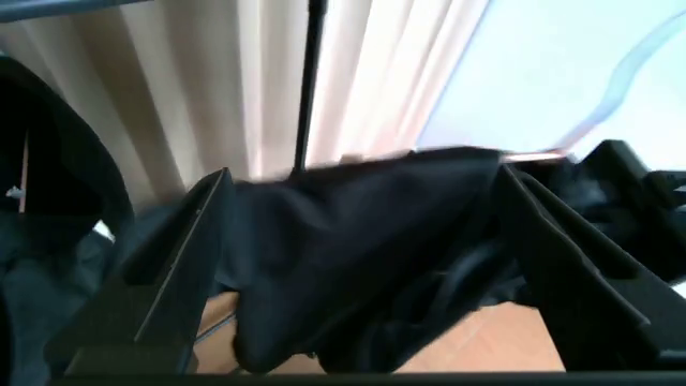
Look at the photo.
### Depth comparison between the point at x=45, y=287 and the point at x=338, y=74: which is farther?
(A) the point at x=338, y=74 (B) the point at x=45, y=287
A

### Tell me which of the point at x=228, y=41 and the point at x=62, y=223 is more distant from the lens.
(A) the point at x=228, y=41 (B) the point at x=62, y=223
A

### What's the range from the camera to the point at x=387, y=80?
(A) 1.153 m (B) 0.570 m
A

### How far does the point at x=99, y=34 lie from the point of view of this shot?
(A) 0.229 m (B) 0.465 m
B

